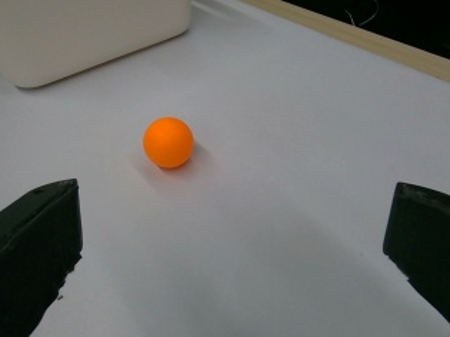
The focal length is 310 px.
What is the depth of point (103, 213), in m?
0.23
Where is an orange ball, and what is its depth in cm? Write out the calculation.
Location: (169, 142)
Endpoints: (143, 142), (193, 142)
Size in the image = 193 − 143 = 50 px
Actual size ≈ 3.8 cm
Depth = focal length × actual size ÷ size in the image = 310 × 3.8 ÷ 50 = 23.6 cm
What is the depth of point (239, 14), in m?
0.45
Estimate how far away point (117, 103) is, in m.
0.32
